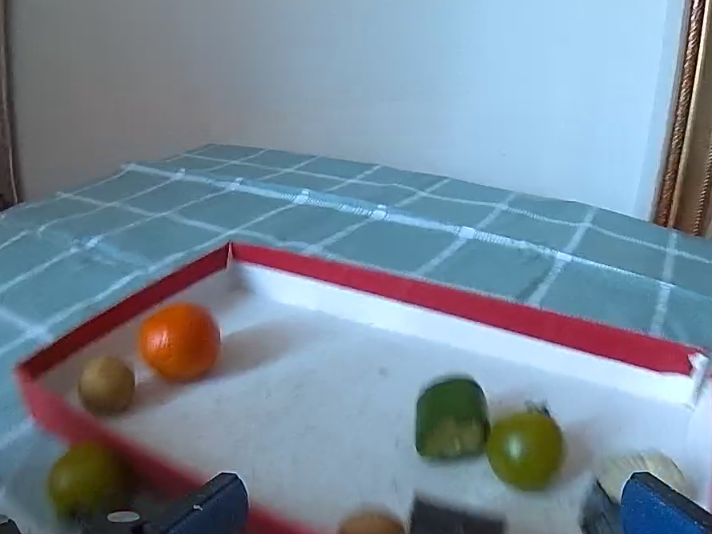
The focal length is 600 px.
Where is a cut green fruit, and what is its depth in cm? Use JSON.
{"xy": [452, 423], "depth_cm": 25.3}
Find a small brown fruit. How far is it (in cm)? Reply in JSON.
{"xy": [105, 386], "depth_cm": 25.6}
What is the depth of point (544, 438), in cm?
24.3
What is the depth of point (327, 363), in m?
0.33
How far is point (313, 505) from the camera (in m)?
0.24
